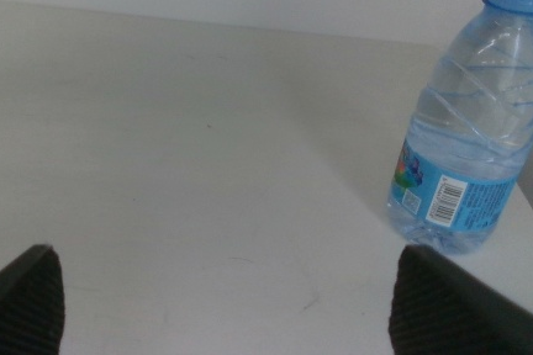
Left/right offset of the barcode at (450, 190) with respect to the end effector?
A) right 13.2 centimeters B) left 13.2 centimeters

A) right 13.2 centimeters

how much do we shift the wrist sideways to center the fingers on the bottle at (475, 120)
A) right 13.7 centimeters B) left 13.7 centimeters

A) right 13.7 centimeters

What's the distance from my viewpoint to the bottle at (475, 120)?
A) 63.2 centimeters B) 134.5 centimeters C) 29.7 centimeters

C) 29.7 centimeters

